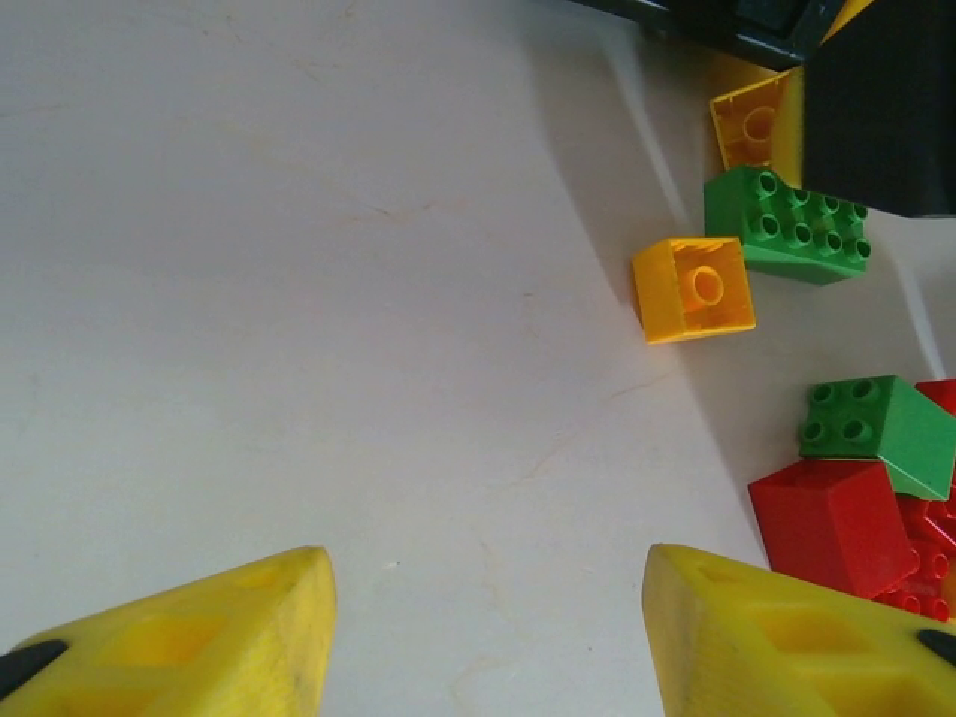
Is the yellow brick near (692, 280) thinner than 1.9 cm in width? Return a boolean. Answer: false
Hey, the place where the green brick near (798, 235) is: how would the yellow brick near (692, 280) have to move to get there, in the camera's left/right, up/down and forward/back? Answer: right by 4.8 cm, then up by 2.0 cm, then forward by 2.4 cm
